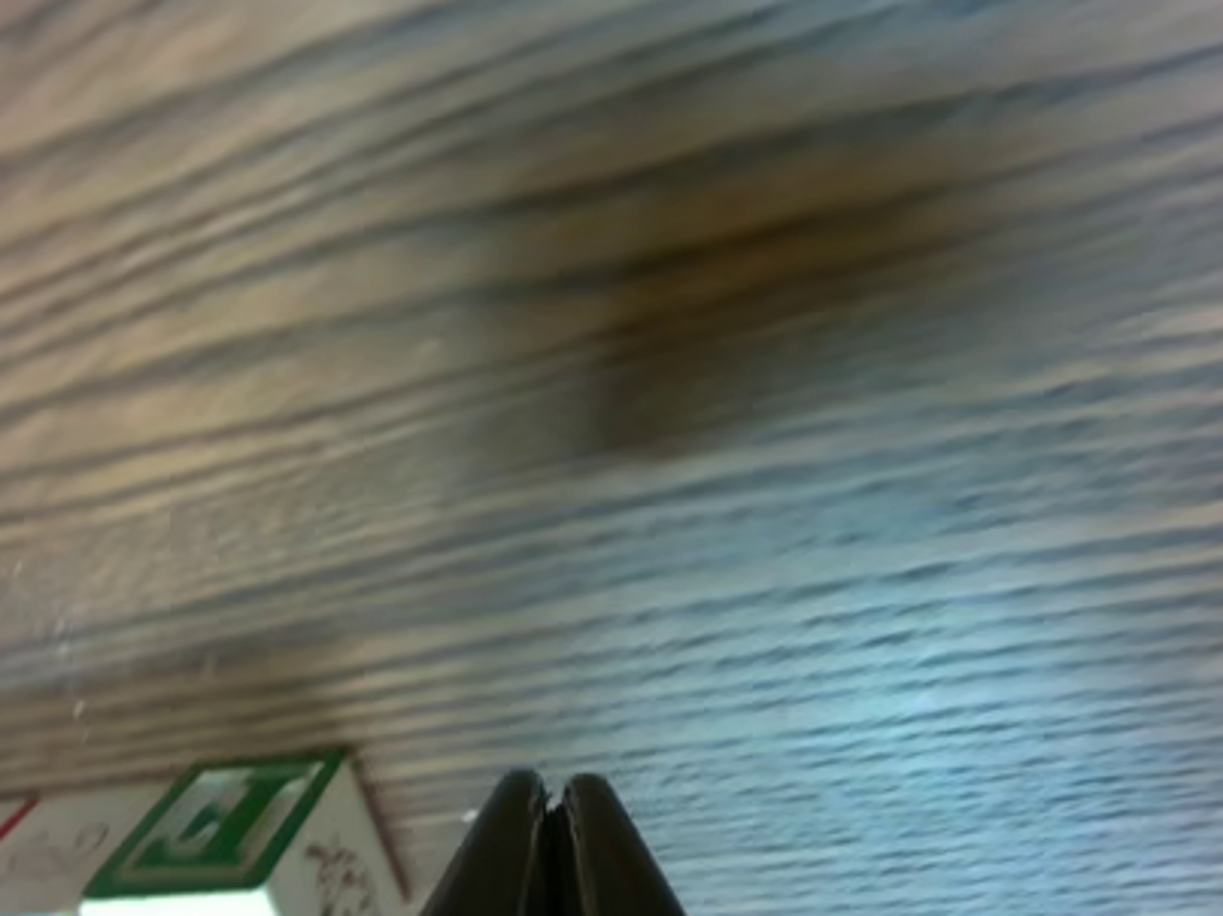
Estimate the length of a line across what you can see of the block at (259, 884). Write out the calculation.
Actual size ≈ 4.3 cm
Endpoints: (92, 884), (396, 884)
Size in the image = 396 - 92 = 304 px
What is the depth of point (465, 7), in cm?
10.9
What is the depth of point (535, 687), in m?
0.138
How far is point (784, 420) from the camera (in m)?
0.118
